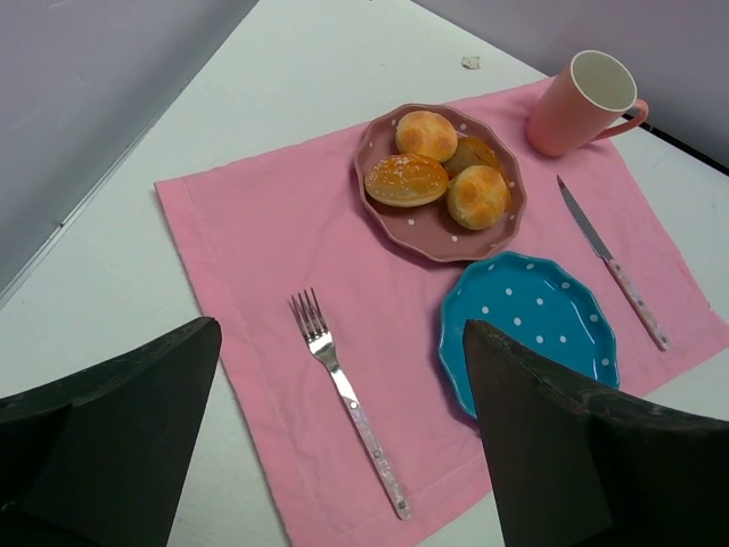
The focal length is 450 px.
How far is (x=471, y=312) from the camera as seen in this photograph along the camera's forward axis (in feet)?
1.47

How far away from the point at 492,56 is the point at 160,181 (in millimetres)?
456

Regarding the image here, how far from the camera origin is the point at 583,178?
1.815 feet

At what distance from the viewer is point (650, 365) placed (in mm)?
484

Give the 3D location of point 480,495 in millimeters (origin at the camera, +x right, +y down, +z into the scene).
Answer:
(111, 194, 397)

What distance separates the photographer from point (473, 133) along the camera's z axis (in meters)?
0.52

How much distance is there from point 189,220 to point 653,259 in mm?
528

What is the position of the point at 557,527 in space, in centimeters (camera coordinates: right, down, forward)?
(3.8, 4.7, 8.3)

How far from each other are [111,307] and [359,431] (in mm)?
241

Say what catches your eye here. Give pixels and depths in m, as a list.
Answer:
- fork [322, 349]: 0.409 m
- knife [613, 267]: 0.514 m

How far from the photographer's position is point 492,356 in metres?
0.12

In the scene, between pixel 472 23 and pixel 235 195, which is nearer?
pixel 235 195

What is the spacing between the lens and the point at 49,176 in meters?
0.40

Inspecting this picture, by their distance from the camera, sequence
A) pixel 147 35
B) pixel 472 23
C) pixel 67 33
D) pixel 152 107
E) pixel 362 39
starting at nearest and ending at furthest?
pixel 67 33 → pixel 147 35 → pixel 152 107 → pixel 362 39 → pixel 472 23

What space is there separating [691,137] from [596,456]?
0.75 meters

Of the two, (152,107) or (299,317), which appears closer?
(299,317)

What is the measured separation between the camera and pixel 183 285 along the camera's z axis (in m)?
0.41

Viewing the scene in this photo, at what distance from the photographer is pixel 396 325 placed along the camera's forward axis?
1.421 ft
